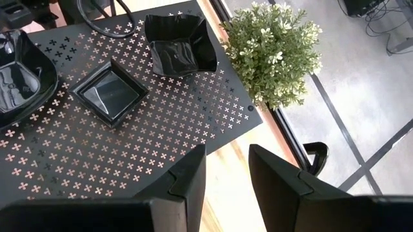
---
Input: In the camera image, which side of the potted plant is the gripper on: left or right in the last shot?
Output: left
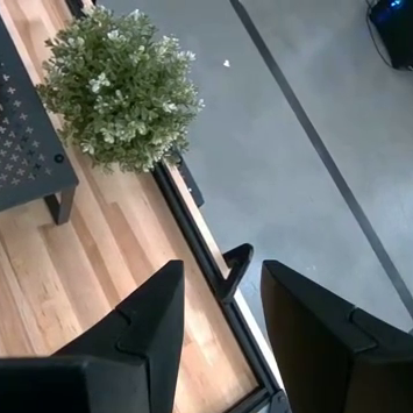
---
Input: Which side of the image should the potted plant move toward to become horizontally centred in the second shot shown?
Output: right
